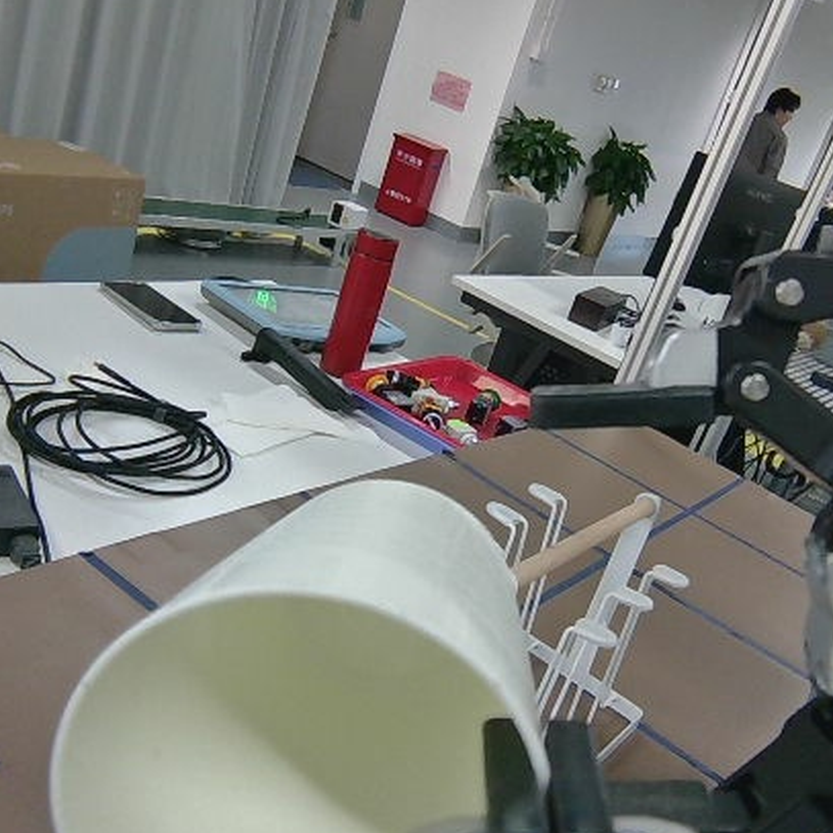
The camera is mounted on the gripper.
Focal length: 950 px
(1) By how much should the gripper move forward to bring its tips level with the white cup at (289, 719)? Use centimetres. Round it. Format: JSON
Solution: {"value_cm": 4}
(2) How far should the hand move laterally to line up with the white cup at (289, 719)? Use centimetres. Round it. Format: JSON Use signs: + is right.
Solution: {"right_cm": -5}
